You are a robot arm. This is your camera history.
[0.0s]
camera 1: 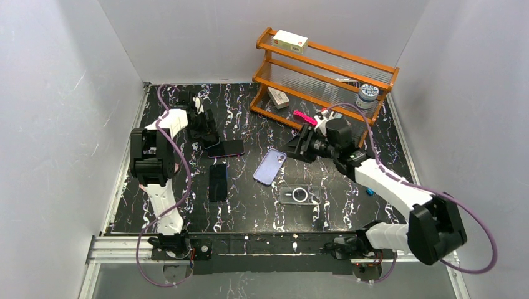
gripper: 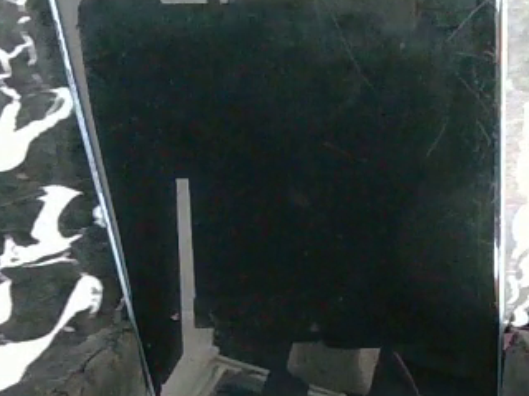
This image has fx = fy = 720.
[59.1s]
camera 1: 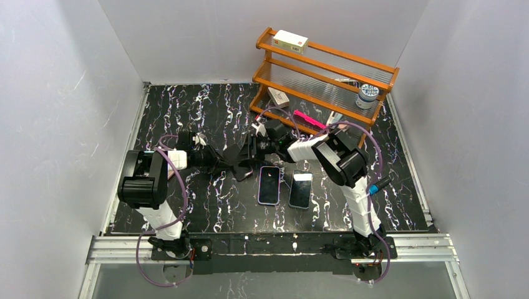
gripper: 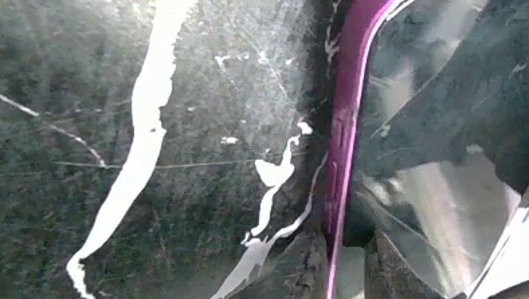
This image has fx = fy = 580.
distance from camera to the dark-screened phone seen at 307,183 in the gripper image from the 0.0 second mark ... 126 millimeters
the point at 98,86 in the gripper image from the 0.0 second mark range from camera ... 121 millimeters
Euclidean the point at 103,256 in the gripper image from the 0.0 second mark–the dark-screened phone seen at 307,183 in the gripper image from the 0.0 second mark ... 45 millimeters
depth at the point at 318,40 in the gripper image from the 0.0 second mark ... 119 millimeters
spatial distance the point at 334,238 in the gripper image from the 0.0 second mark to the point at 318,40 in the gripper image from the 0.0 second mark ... 35 millimeters
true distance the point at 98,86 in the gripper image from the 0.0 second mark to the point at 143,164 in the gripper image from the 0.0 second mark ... 14 millimeters
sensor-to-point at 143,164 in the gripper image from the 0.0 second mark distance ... 125 millimeters
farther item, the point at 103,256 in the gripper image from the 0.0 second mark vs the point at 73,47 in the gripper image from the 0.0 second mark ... The point at 103,256 in the gripper image from the 0.0 second mark
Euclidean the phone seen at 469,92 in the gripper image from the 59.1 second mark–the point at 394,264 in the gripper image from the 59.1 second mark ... 41 millimeters
